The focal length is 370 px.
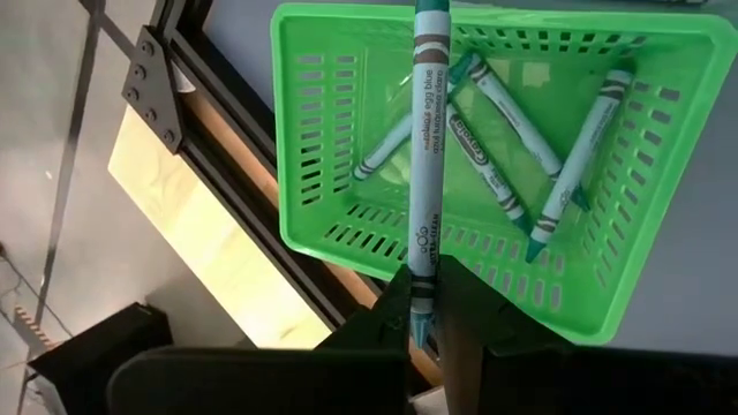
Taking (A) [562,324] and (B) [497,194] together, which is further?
(B) [497,194]

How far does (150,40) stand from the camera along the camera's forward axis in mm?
239

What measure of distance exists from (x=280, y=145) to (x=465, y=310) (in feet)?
0.42

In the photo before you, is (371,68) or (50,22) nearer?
(371,68)

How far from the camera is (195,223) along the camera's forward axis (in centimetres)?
32.3

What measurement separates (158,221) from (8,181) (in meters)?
2.88

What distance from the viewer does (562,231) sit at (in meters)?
0.18

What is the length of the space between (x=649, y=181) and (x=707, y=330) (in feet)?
0.35

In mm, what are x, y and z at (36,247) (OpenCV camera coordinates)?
(-2282, 247, 2506)

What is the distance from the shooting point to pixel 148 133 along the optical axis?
30.8 centimetres

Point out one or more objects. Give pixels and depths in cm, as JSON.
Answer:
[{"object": "teal crayon", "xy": [429, 137], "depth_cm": 8.8}, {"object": "green basket", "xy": [334, 219], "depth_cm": 21.0}]

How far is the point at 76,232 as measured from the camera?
211.2 centimetres

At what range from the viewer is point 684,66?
0.11m

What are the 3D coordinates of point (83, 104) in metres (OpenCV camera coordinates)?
(-1.322, -0.488, 1.690)

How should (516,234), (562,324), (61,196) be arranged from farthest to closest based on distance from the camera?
(61,196)
(516,234)
(562,324)

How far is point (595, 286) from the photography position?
0.15 metres

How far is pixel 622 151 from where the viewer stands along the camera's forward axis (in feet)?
0.48

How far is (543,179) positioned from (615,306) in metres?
0.07
